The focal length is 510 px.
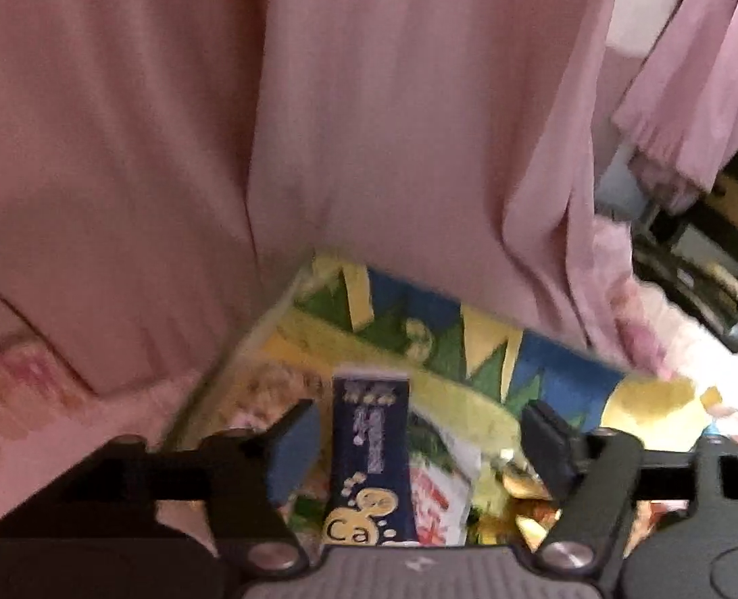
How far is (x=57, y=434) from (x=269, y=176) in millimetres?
229

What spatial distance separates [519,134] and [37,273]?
36.8cm

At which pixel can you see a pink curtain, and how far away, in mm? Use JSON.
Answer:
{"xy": [202, 90], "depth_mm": 295}

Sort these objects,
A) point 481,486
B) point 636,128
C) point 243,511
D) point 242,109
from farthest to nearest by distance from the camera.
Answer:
point 636,128
point 242,109
point 481,486
point 243,511

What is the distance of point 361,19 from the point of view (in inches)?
12.19

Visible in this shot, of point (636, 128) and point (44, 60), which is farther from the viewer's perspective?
point (636, 128)

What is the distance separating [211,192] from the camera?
33.9 cm

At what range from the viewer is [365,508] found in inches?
7.50

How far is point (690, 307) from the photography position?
1.640ft

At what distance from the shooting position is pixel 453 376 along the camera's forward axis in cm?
36.0

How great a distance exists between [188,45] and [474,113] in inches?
9.11

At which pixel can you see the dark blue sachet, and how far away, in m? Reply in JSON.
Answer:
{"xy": [369, 462], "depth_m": 0.219}

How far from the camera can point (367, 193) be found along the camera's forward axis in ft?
1.319

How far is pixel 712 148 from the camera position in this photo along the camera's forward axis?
0.551 m

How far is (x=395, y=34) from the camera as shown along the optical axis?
0.336m

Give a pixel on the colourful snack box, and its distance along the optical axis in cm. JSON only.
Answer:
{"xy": [452, 340], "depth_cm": 37.9}

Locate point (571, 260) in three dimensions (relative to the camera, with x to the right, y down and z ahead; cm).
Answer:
(19.0, -3.7, 44.4)

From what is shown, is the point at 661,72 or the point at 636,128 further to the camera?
the point at 636,128

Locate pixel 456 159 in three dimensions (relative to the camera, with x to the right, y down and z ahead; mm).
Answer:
(72, -118, 405)

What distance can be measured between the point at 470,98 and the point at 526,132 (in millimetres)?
53
